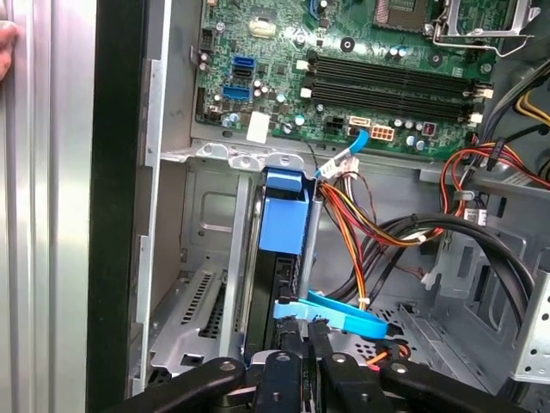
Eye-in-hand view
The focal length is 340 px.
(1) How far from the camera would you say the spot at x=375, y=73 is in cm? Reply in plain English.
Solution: About 28.5 centimeters from the camera.
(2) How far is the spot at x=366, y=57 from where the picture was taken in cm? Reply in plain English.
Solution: It's roughly 28.7 centimeters from the lens.
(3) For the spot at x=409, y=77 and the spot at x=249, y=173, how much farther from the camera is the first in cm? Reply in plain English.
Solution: Something like 12.0 centimeters.
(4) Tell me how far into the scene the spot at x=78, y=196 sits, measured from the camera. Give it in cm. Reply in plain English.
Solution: Around 32.6 centimeters.
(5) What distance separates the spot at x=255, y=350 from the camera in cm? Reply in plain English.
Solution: Looks like 18.6 centimeters.
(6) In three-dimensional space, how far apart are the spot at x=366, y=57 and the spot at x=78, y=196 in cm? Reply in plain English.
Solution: About 29.4 centimeters.
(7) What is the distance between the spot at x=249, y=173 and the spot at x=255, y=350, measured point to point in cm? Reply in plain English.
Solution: Looks like 9.7 centimeters.
